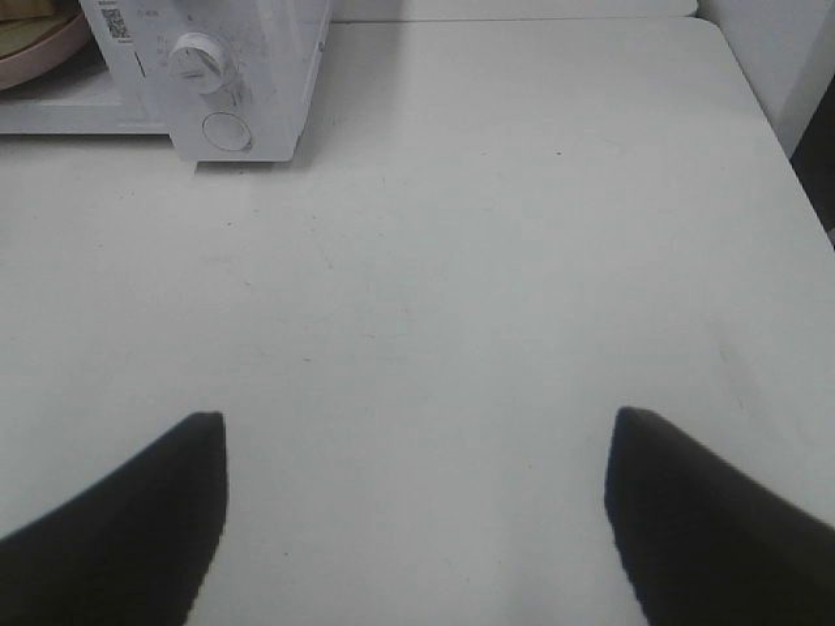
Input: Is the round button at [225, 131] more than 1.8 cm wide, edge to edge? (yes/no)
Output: Yes
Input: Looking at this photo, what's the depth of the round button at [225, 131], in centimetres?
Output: 50.5 cm
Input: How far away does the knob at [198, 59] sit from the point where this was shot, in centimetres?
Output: 43.8 cm
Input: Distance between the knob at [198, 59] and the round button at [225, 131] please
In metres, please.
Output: 0.074 m
